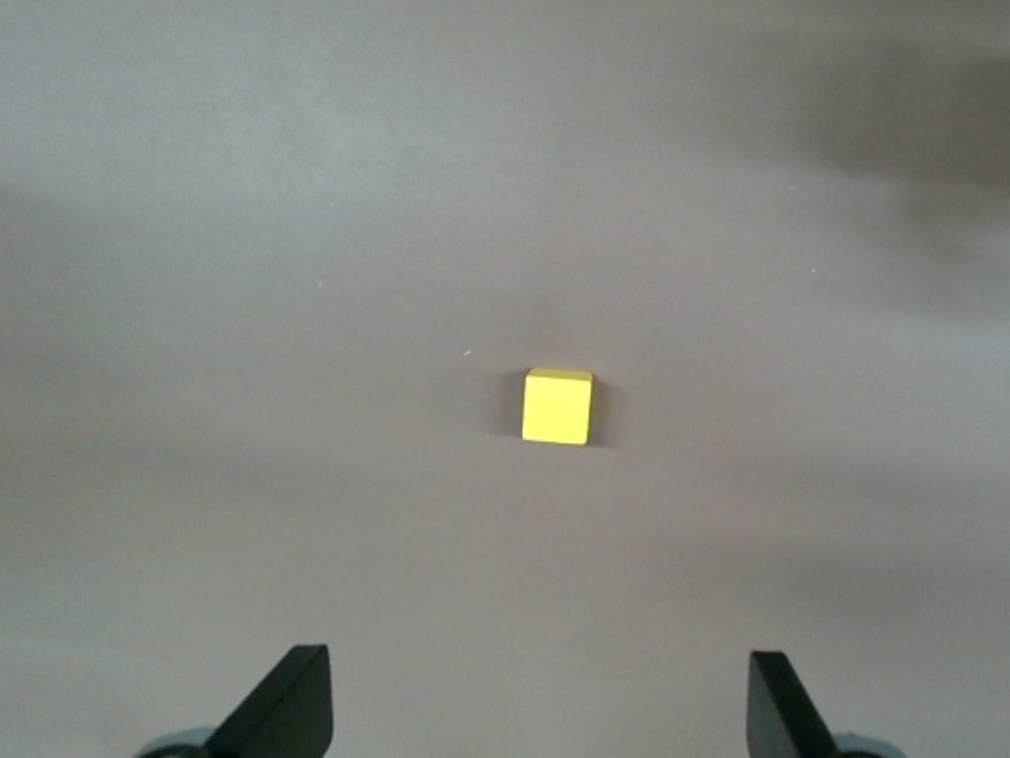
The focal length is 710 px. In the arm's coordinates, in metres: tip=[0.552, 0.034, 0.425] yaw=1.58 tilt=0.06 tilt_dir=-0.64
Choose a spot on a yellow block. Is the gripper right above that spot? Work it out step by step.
Yellow block: at (558, 396)
Going straight down, the gripper lands at: (594, 395)
Offset right in the picture: about -0.026 m
Offset up in the picture: about 0.006 m
Picture right, in the arm's axes = (cos(yaw), sin(yaw)) = (cos(1.58), sin(1.58)) = (-0.009, 1.000)
Picture up, in the arm's axes = (-sin(yaw), cos(yaw)) = (-1.000, -0.009)
Move = offset right * picture right + offset up * picture up = -0.026 * (-0.009, 1.000) + 0.006 * (-1.000, -0.009) = (-0.006, -0.026) m
Target = tip + move = (0.552, 0.034) + (-0.006, -0.026) = (0.546, 0.008) m
Length of the move = sqrt((-0.006)^2 + (-0.026)^2) = 0.027 m
Lined up (within 0.02 m)? 0.027 >= 0.02, so no
